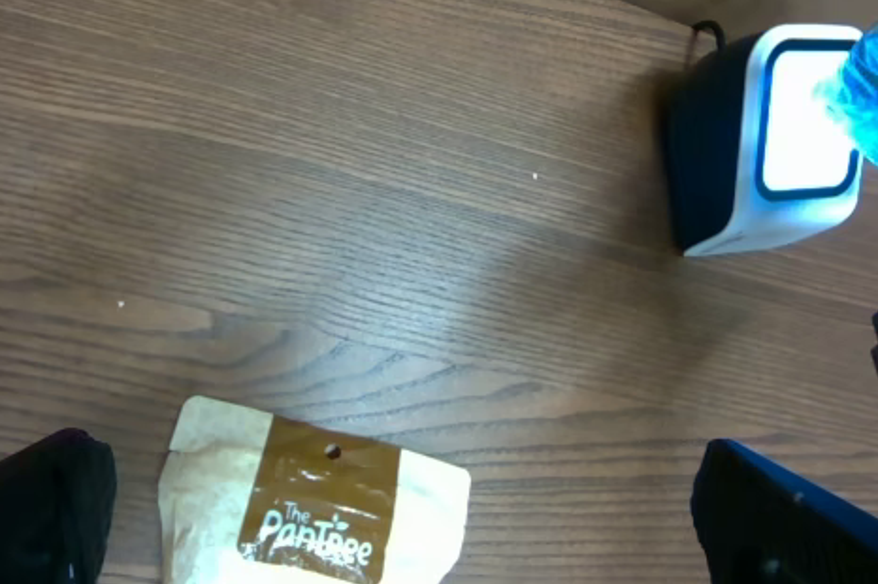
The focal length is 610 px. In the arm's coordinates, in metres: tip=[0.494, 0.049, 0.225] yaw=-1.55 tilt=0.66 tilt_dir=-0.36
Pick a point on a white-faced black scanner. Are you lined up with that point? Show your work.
White-faced black scanner: pixel (765, 138)
Where the gripper would land if lowered vertically: (272, 380)
Gap right in the picture ≈ 0.248 m
Gap up in the picture ≈ 0.128 m
Picture right, in the arm's axes = (cos(yaw), sin(yaw)) = (cos(-1.55), sin(-1.55)) = (0.021, -1.000)
Picture up, in the arm's axes = (-sin(yaw), cos(yaw)) = (1.000, 0.021)
Move = gap right · picture right + gap up · picture up = 0.248 · (0.021, -1.000) + 0.128 · (1.000, 0.021) = (0.133, -0.245) m
New position = tip + move = (0.494, 0.049) + (0.133, -0.245) = (0.627, -0.196) m
Length of the move = √(0.133² + (-0.245)²) = 0.279 m
Lined up (within 0.02 m)? 0.279 ≥ 0.02, so no
